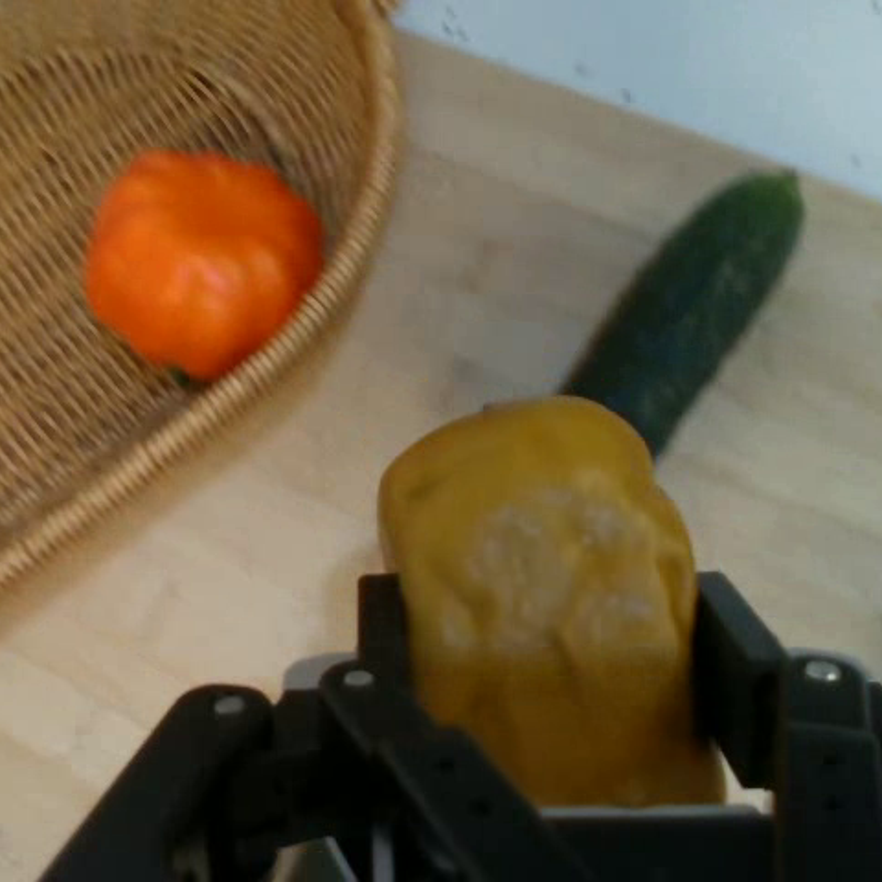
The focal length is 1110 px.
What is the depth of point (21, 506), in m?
0.399
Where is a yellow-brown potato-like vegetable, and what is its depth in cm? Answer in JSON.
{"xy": [546, 598], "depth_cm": 15.9}
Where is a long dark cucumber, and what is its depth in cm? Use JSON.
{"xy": [688, 304], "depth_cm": 36.1}
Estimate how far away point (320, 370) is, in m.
0.421
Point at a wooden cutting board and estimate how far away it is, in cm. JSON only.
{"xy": [208, 609], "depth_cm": 39.8}
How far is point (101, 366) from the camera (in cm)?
41.2
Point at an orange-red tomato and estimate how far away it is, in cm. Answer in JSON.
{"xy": [201, 258], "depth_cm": 34.4}
